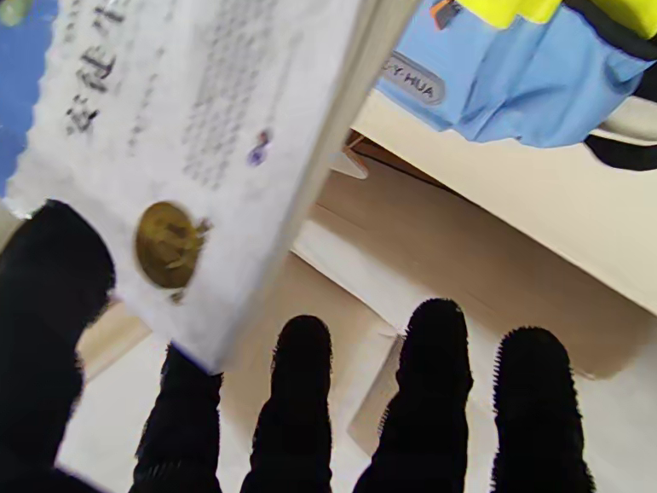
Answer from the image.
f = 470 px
lens-to-spot at pixel (484, 285) distance:
21.8 in
lens-to-spot at pixel (558, 99) distance:
11.0 in
lens-to-spot at pixel (516, 113) distance:
12.2 in
lens-to-spot at pixel (458, 91) distance:
13.2 in
lens-to-spot at pixel (540, 216) distance:
19.2 in
lens-to-spot at pixel (454, 181) distance:
22.4 in
